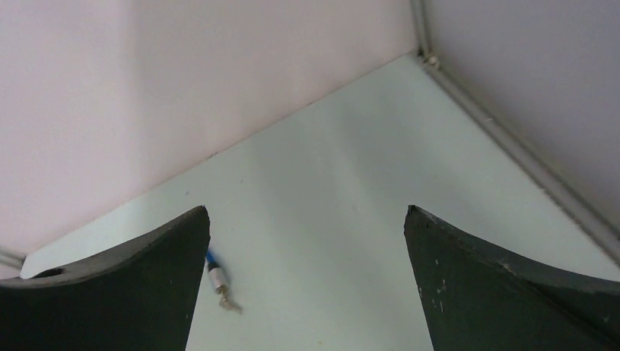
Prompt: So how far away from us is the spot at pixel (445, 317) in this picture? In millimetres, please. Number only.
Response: 106

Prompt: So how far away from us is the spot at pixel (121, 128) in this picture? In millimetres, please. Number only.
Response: 687

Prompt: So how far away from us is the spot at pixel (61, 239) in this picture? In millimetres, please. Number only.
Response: 832

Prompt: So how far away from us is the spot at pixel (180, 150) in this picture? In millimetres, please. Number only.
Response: 761

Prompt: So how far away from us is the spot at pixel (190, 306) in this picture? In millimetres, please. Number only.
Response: 124

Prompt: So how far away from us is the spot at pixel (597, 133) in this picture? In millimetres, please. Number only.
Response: 380

